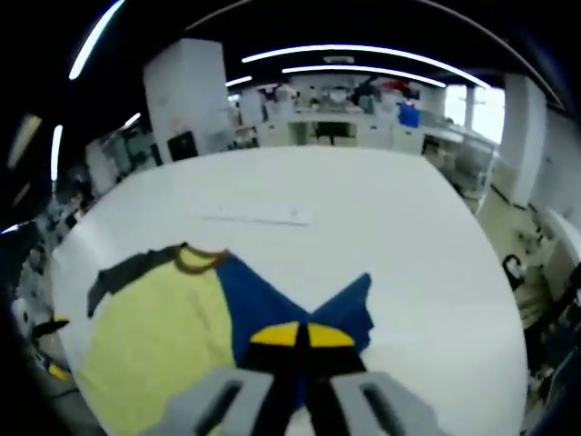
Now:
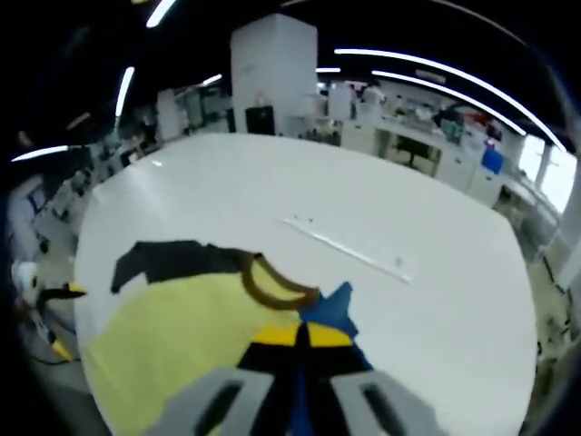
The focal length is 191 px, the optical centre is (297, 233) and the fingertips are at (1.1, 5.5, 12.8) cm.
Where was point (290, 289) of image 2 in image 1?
[207, 257]
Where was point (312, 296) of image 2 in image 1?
[224, 256]
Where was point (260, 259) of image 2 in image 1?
[186, 246]
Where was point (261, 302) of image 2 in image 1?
[190, 273]
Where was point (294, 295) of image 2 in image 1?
[210, 260]
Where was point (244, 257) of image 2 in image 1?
[174, 249]
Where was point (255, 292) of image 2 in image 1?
[185, 268]
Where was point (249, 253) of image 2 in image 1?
[177, 246]
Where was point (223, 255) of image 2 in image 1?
[160, 254]
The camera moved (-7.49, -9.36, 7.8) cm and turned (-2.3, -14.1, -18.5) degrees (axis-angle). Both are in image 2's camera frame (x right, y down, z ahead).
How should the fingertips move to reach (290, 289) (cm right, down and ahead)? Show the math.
Match in image 1: (207, 257)
Lens distortion: small
Corrected for the turn = (207, 257) rotated by (2.3, 14.1, 18.5) degrees = (257, 228)
Disparity in y = 228 - 289 = -61 px
Pixels from centre = 228 - 233 = -5 px
Depth = (focal length · move down - pixels from centre · move ahead) / disparity = (191 · (-9.36) - (-5) · 7.8) / (-61) = (-1787.76 - (-39)) / (-61) = -1748.76 / (-61) = 28.7 cm
Right of the camera ≈ -1.0 cm
Down from the camera ≈ 8.7 cm
From the fingertips = (right, down, depth) - fingertips = (-1.0, 8.7, 28.7) - (1.1, 5.5, 12.8) = (-2.1, 3.2, 15.9) cm
Would closing now pinch that exact spot? no
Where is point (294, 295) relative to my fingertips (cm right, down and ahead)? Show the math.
Match in image 1: (210, 260)
Lens distortion: small
Corrected for the turn = (210, 260) rotated by (2.3, 14.1, 18.5) degrees = (259, 231)
Disparity in y = 231 - 295 = -64 px
Pixels from centre = 231 - 233 = -2 px
Depth = (focal length · move down - pixels from centre · move ahead) / disparity = (191 · (-9.36) - (-2) · 7.8) / (-64) = (-1787.76 - (-15.6)) / (-64) = -1772.16 / (-64) = 27.7 cm
Right of the camera ≈ -0.4 cm
Down from the camera ≈ 9.4 cm
From the fingertips = (right, down, depth) - fingertips = (-0.4, 9.4, 27.7) - (1.1, 5.5, 12.8) = (-1.5, 3.9, 14.9) cm
Would closing now pinch that exact spot? no
